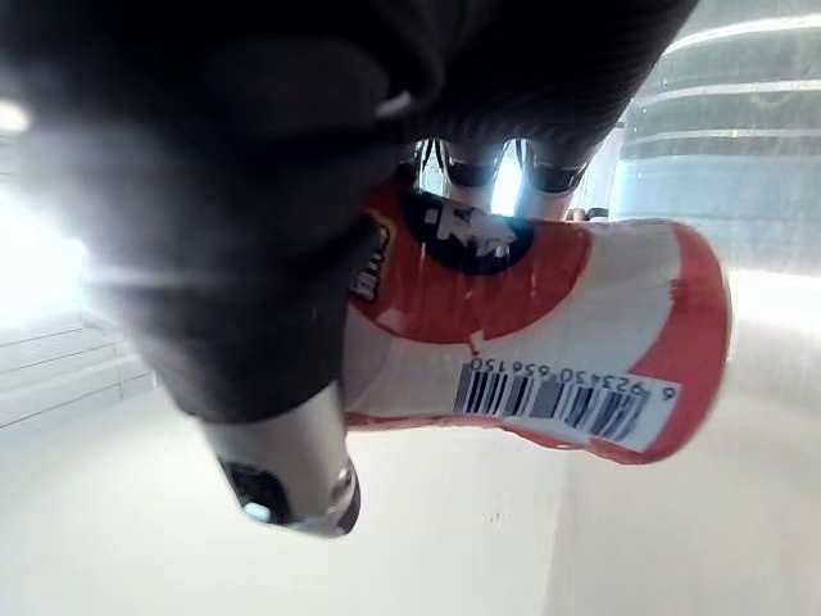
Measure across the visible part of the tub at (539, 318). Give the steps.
Actual size ≈ 5.4 cm
Opposite edges: (524, 438), (552, 221)
Size in pixels = sqrt((552 - 524)^2 + (438 - 221)^2) = 219 px
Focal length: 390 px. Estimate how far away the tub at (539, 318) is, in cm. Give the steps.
Distance = focal length * actual size / size in pixels = 390 * 5.4 / 219 = 9.6 cm
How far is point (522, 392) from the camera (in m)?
0.09
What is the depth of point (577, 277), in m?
0.09
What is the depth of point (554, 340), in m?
0.09
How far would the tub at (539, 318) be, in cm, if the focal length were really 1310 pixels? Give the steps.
Distance = focal length * actual size / size in pixels = 1310 * 5.4 / 219 = 32.3 cm
